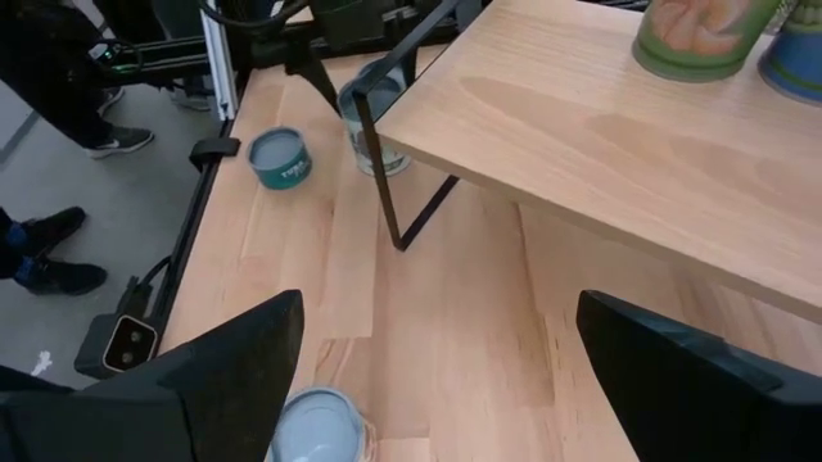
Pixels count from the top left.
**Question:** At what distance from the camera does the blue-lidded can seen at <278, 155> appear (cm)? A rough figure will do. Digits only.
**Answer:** 44

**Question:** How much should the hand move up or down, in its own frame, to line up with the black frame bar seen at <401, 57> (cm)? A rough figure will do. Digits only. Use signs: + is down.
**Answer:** -7

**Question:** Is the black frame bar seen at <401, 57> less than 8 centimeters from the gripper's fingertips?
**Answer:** No

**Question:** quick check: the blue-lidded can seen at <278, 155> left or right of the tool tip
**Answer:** left

